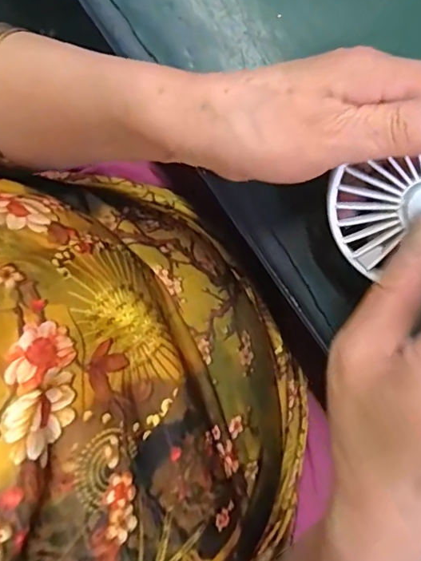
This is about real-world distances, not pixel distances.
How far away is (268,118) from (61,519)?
16.4 cm

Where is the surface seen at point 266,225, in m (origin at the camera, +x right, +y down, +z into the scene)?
(0.035, -0.035, 0.296)

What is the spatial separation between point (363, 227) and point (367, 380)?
0.226 feet

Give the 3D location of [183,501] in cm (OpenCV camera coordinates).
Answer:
(-0.8, 9.2, 24.3)

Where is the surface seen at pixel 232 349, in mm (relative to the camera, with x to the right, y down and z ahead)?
(17, 40, 325)

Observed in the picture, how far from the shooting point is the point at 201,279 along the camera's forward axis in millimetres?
329

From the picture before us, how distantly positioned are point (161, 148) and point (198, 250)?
0.133m

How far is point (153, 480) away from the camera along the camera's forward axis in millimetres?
238

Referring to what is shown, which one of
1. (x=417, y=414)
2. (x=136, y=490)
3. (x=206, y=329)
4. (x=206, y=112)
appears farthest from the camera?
(x=206, y=329)

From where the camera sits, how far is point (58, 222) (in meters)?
0.245

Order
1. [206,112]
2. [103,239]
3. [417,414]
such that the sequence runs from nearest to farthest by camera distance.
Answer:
[417,414] < [206,112] < [103,239]

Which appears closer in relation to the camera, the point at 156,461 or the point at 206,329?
the point at 156,461

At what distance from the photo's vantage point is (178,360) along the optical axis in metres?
0.261

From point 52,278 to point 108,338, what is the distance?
0.038m

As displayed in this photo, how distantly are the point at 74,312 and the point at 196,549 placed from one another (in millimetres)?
112

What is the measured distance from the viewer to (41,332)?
0.216 metres

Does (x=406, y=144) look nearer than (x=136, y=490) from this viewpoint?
Yes

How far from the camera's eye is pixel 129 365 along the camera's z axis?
0.801 ft

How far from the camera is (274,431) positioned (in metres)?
0.341

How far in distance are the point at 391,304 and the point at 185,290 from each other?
159mm

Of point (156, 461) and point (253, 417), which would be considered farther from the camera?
point (253, 417)

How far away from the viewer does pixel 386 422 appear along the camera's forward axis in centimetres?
17.3

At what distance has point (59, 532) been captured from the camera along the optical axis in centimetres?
21.1
